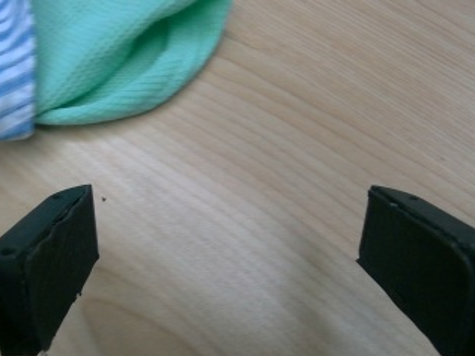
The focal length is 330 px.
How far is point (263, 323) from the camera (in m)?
0.11
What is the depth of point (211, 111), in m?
0.14
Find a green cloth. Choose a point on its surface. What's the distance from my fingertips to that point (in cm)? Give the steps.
Where the fingertips would meet: pixel (226, 199), depth ≈ 11.2 cm
Green cloth: pixel (125, 48), depth ≈ 13.8 cm
Ahead = object depth - fingertip depth = 13.8 - 11.2 = 2.6 cm
Right of the fingertips ≈ -4.1 cm
Down from the fingertips ≈ -6.2 cm
Distance = √(ahead² + right² + down²) = √(2.6² + (-4.1)² + (-6.2)²) = 7.9 cm
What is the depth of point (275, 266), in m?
0.12
